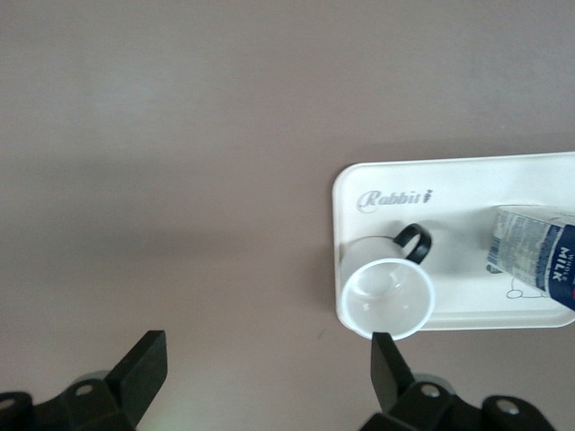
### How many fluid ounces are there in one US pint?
One US pint contains 16 US fluid ounces.

### the cup at (x=388, y=299) further from lens than the milk at (x=538, y=260)
Yes

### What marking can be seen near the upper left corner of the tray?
The word "Rabbit" is printed there in grey lettering.

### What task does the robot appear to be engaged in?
The robot appears to be handling breakfast-style items on a serving tray.

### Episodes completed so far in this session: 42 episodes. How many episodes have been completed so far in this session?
42 episodes

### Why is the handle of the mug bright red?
It is not red; the handle is black.

